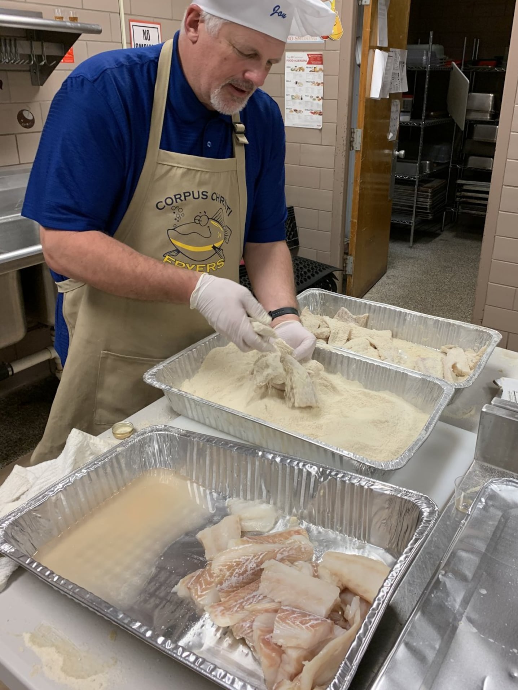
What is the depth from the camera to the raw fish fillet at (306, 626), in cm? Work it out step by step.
Edge pixels: (274, 618), (331, 636)
Physical size across the line of sight ≈ 7.9 cm
Size in the image = √((331 - 274)² + (636 - 618)²) = 60 px
Focal length ≈ 540 px
Depth = focal length · physical size / size in the image = 540 · 7.9 / 60 = 71.1 cm
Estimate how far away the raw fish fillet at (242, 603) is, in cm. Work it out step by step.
Edge pixels: (212, 621), (260, 591)
Physical size across the line of sight ≈ 8.3 cm
Size in the image = √((260 - 212)² + (621 - 591)²) = 57 px
Depth = focal length · physical size / size in the image = 540 · 8.3 / 57 = 78.6 cm
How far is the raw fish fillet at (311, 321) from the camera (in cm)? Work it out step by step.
Edge pixels: (300, 313), (320, 325)
Physical size across the line of sight ≈ 7.2 cm
Size in the image = √((320 - 300)² + (325 - 313)²) = 23 px
Depth = focal length · physical size / size in the image = 540 · 7.2 / 23 = 169.0 cm
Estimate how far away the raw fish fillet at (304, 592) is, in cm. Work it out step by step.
Edge pixels: (261, 574), (334, 606)
Physical size across the line of sight ≈ 11.7 cm
Size in the image = √((334 - 261)² + (606 - 574)²) = 80 px
Depth = focal length · physical size / size in the image = 540 · 11.7 / 80 = 79.0 cm
